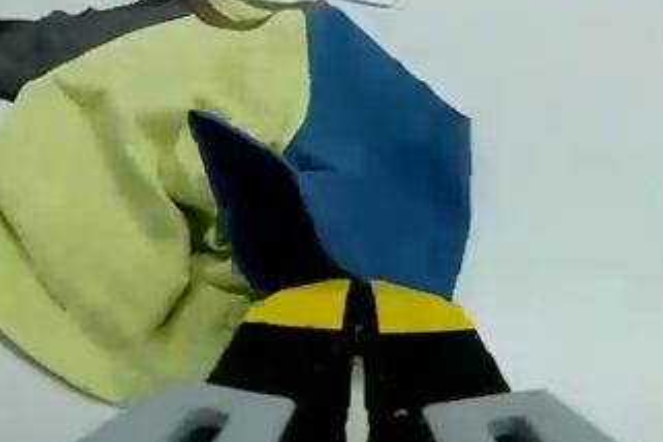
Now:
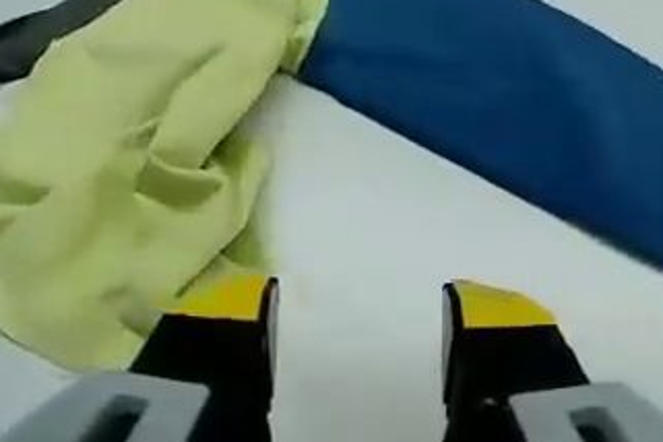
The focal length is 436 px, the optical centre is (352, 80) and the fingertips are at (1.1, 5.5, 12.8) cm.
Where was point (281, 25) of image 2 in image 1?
[257, 125]
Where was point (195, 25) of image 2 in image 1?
[173, 99]
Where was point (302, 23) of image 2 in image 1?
[278, 128]
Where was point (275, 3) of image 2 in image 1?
[253, 97]
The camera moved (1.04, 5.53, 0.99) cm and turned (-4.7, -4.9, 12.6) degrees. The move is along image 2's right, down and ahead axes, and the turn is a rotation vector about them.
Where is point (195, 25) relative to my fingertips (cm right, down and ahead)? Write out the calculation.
Match in image 1: (173, 99)
Lens distortion: too large to triangulate
Estimated depth ≈ 30.1 cm
Right of the camera ≈ -11.4 cm
Down from the camera ≈ -4.0 cm
Offset = (right, down, depth) − fingertips = (-11.4, -4.0, 30.1) − (1.1, 5.5, 12.8) = (-12.5, -9.5, 17.3) cm
If I closed now, would that point be between the fingertips? no
